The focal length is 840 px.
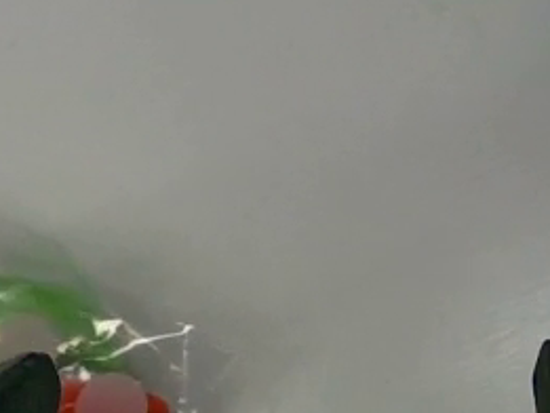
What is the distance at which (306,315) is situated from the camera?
1.165 ft

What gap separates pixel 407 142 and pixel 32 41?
0.657 feet

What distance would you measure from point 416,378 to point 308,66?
5.98 inches

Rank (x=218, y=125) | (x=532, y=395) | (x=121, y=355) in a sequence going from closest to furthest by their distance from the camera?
1. (x=532, y=395)
2. (x=121, y=355)
3. (x=218, y=125)

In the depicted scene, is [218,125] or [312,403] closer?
[312,403]

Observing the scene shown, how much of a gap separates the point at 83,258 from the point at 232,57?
0.385ft

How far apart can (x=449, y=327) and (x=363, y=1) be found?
15.9 cm

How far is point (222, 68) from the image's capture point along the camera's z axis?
0.402m

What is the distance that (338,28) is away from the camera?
0.394m

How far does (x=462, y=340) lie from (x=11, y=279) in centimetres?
19.4

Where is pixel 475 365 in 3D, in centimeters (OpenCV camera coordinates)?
(8.1, 6.5, 33.1)

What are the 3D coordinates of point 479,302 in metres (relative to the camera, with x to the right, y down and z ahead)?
(0.085, 0.040, 0.338)

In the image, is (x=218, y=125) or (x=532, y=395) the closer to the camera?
(x=532, y=395)

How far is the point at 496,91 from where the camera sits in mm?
365

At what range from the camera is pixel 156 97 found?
16.00 inches

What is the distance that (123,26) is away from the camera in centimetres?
42.4

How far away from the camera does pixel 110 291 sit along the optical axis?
1.252 feet

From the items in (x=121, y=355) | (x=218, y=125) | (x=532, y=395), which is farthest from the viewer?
(x=218, y=125)

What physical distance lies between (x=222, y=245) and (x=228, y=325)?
37 mm

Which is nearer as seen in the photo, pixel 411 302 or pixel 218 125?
pixel 411 302

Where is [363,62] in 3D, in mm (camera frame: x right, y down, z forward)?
(41, -66, 385)

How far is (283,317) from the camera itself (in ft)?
1.172

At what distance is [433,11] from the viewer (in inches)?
15.13
